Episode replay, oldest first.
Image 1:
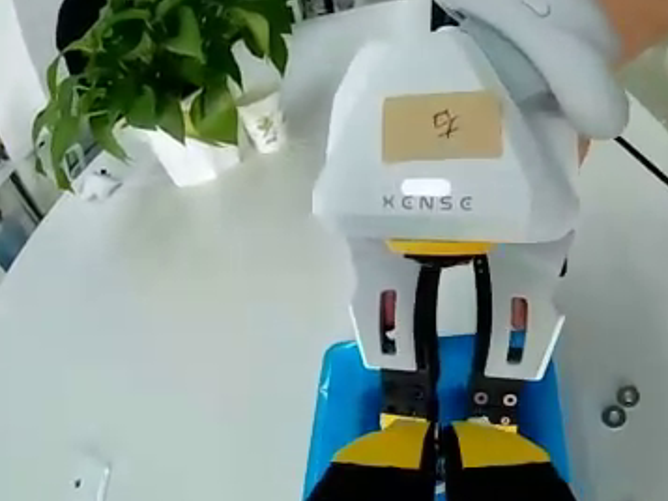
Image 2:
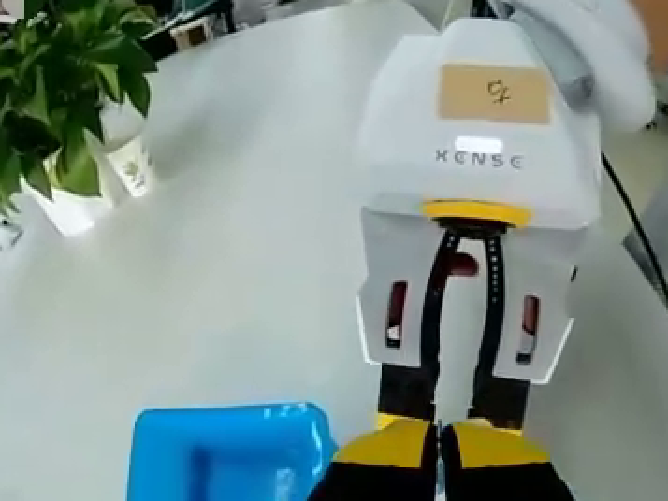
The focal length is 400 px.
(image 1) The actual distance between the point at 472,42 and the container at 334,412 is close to 0.185 m.
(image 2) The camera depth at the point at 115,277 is 0.396 m.
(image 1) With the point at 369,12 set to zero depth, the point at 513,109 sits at -1.153 m.
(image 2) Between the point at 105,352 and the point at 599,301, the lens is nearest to the point at 599,301.
